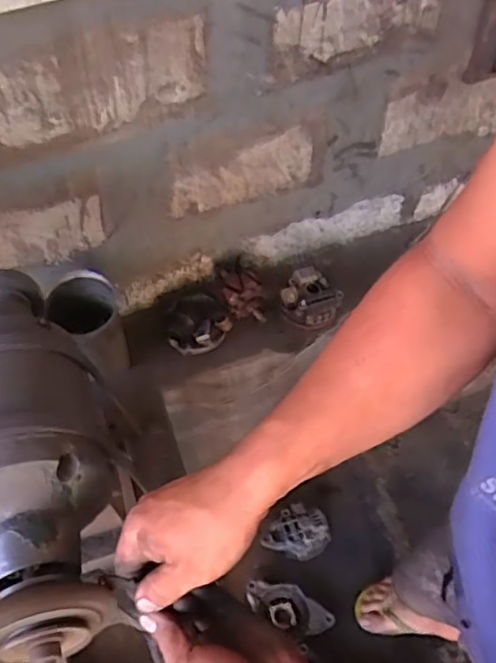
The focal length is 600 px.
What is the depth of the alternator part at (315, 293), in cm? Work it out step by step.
Opposite edges: (287, 283), (338, 316)
Physical size ~ 11.4 cm
Size in the image = sqrt((338 - 287)**2 + (316 - 283)**2) = 61 px
Distance = focal length * physical size / size in the image = 600 * 11.4 / 61 = 112.1 cm
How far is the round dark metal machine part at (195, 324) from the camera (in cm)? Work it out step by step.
Opposite edges: (164, 323), (233, 323)
Physical size ~ 13.3 cm
Size in the image = 233 - 164 = 69 px
Distance = focal length * physical size / size in the image = 600 * 13.3 / 69 = 115.7 cm
